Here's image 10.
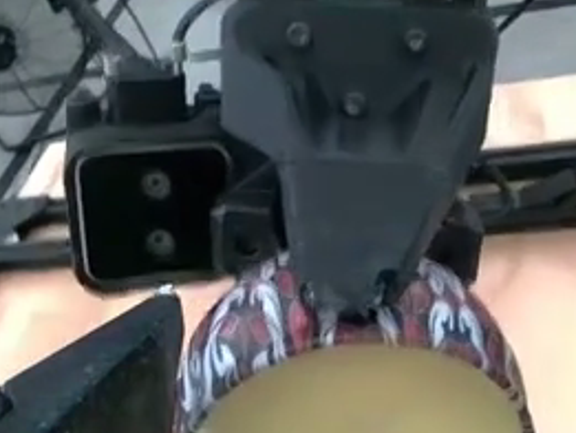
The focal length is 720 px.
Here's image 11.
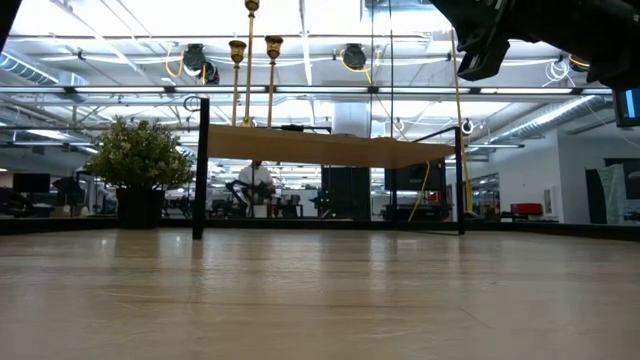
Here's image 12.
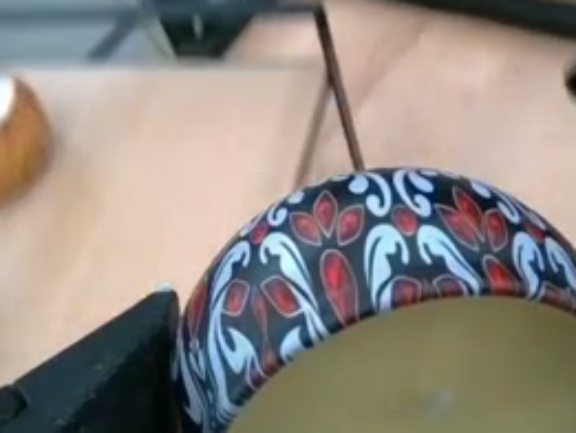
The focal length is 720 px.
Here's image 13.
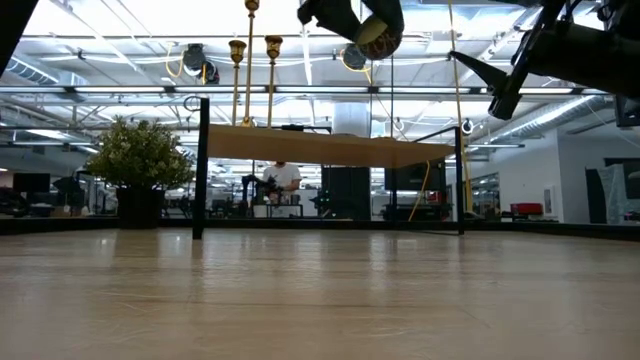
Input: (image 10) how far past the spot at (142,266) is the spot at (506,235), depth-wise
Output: 29 centimetres
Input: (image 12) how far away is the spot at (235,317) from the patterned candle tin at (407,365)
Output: 2 centimetres
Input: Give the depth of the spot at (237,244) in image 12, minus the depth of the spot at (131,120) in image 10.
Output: -11 centimetres
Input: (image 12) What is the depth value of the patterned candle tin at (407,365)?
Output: 8 centimetres
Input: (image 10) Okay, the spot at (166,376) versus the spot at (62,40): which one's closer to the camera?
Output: the spot at (166,376)
